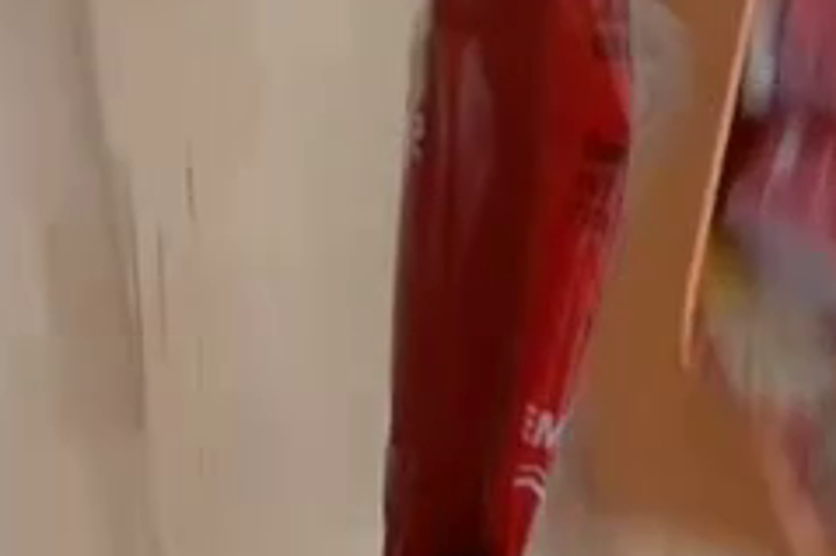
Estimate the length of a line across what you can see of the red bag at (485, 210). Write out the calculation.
Physical size ≈ 1.8 cm
Endpoints: (403, 202), (608, 224)
Size in the image = √((608 − 403)² + (224 − 202)²) = 206 px
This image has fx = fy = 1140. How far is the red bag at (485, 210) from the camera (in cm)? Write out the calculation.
Depth = focal length × physical size / size in the image = 1140 × 1.8 / 206 = 10.0 cm
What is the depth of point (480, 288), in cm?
10.0
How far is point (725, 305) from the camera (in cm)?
32.6
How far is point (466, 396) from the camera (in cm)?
10.2
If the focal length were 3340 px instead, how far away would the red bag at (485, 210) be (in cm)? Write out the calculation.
Depth = focal length × physical size / size in the image = 3340 × 1.8 / 206 = 29.2 cm
